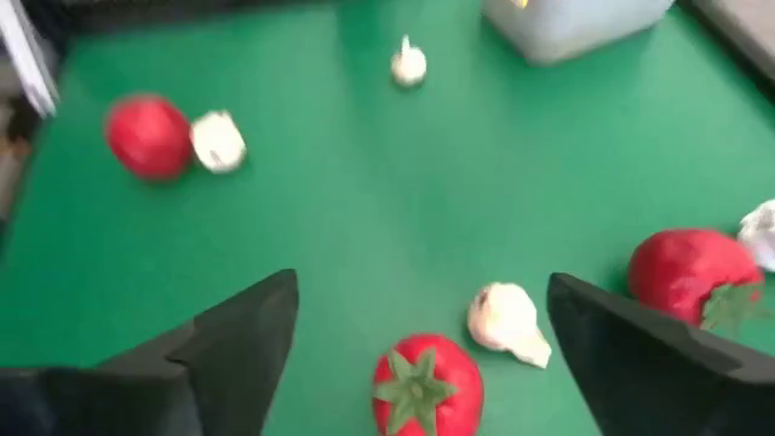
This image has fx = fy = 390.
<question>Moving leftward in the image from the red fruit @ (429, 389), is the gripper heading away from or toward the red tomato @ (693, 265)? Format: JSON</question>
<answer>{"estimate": "away from"}</answer>
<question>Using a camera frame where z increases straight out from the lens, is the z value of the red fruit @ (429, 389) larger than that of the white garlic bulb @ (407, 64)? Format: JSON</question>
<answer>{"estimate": "no"}</answer>
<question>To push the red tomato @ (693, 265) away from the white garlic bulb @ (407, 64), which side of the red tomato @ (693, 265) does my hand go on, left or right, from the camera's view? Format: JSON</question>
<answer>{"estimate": "left"}</answer>
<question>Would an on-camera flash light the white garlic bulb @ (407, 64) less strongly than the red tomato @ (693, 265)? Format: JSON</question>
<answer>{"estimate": "yes"}</answer>
